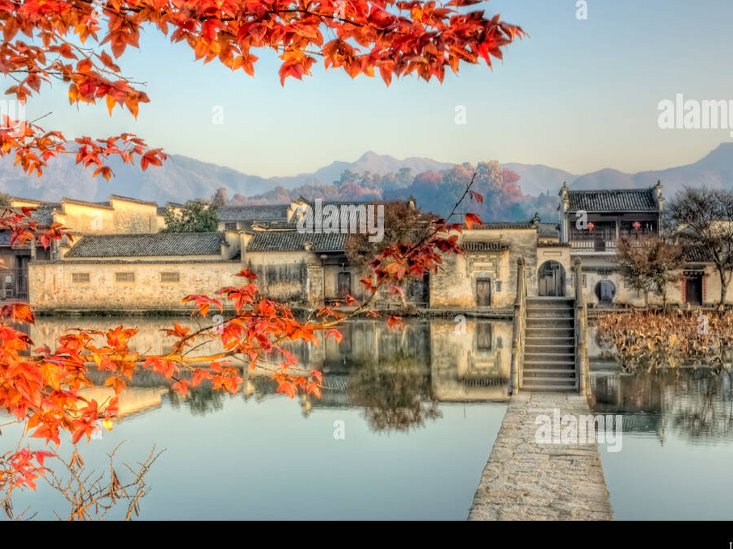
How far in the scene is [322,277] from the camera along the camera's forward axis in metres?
33.1

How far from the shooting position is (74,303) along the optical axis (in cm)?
3278

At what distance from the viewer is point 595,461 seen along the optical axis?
803cm

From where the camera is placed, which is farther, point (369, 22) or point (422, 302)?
point (422, 302)

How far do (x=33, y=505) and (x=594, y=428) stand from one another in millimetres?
6976

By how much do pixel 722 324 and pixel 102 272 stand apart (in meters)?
25.3

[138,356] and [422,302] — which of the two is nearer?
[138,356]

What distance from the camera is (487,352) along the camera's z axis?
18803 mm

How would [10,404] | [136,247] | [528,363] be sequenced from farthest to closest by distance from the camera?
[136,247]
[528,363]
[10,404]

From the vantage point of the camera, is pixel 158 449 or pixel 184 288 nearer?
pixel 158 449

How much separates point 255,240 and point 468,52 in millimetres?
31855

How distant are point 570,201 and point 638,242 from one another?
814 centimetres

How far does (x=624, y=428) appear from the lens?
35.2 feet

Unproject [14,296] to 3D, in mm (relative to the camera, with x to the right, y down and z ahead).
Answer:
(-17430, 1103, 34849)

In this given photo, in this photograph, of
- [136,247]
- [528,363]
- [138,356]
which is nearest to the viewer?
[138,356]

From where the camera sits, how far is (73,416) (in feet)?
9.42

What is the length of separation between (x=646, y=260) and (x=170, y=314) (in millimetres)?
19918

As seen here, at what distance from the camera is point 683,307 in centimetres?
3002

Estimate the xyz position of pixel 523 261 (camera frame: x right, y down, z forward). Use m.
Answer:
(3.52, -0.30, 16.25)

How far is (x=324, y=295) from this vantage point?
1303 inches

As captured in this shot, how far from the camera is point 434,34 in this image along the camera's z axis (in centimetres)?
243

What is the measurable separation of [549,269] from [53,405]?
32843mm

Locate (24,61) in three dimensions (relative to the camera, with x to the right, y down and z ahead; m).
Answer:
(-1.39, -0.87, 2.85)
